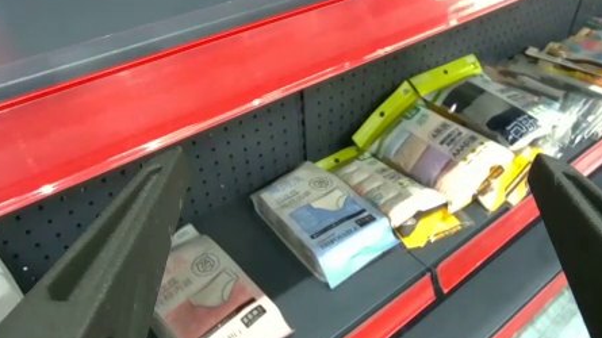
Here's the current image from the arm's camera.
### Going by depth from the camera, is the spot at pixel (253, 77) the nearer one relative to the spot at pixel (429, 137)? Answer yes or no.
Yes

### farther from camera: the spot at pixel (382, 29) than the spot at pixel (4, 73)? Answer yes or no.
Yes

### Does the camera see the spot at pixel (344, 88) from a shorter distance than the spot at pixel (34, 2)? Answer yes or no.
No

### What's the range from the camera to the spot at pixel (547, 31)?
Approx. 40.5 inches

